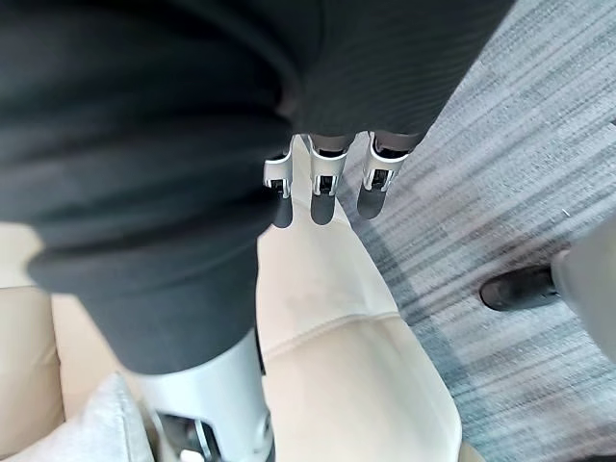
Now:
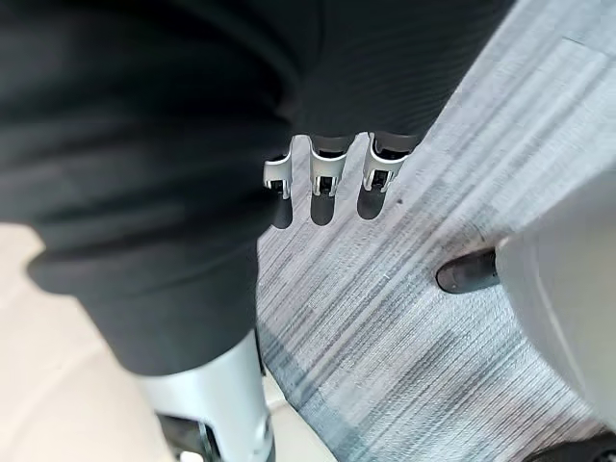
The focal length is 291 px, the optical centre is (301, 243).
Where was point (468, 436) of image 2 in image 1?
out of view
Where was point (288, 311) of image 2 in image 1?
[431, 230]
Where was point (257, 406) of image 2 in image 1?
on the gripper
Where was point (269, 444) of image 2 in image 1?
on the gripper
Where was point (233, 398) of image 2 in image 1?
on the gripper
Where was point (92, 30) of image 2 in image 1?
on the gripper
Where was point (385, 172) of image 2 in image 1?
on the gripper
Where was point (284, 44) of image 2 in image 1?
on the gripper
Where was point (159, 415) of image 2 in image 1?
on the gripper
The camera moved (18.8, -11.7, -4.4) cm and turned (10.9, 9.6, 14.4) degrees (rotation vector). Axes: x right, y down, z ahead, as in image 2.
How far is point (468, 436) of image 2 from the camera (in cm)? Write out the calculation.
Same point in image 1: out of view, so can't triangulate
Estimated depth ≈ 49.9 cm
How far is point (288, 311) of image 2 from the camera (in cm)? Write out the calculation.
Same point in image 1: (431, 230)
Lens distortion: small
With the camera's turn undone = (431, 230) rotated by (-10.9, -9.6, -14.4) degrees = (376, 260)
Disparity in x = 376 - 288 = 88 px
Pixels from centre = 376 - 301 = 75 px
Depth = (focal length * move right - pixels from centre * move ahead) / disparity = (291 * 18.8 - 75 * (-4.4)) / 88 = (5470.8 - (-330)) / 88 = 5800.8 / 88 = 65.9 cm
